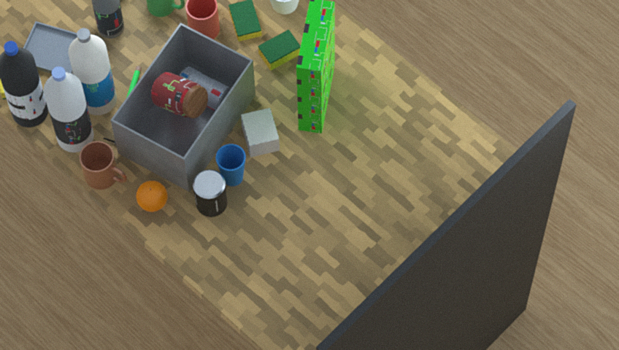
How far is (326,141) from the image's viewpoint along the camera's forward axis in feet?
14.76

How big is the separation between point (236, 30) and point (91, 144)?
476 millimetres

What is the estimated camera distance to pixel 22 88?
4351 millimetres

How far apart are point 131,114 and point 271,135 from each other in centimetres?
33.2

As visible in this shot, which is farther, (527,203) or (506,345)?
(506,345)

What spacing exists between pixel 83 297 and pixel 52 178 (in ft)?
1.26

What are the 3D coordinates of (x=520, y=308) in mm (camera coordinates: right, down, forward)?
(570, 360, 5118)

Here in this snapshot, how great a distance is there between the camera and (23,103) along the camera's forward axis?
4.42m

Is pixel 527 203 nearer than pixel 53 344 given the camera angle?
Yes

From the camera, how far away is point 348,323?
12.792 feet

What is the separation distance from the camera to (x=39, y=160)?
5.41m

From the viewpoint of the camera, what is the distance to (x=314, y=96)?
14.256 ft

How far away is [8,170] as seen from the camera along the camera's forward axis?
17.696ft

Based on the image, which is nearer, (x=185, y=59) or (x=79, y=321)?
(x=185, y=59)

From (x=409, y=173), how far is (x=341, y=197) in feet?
0.56

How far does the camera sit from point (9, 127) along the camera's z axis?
5.45 meters

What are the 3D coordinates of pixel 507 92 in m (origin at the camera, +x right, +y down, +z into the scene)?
(0.575, -0.238, 5.488)
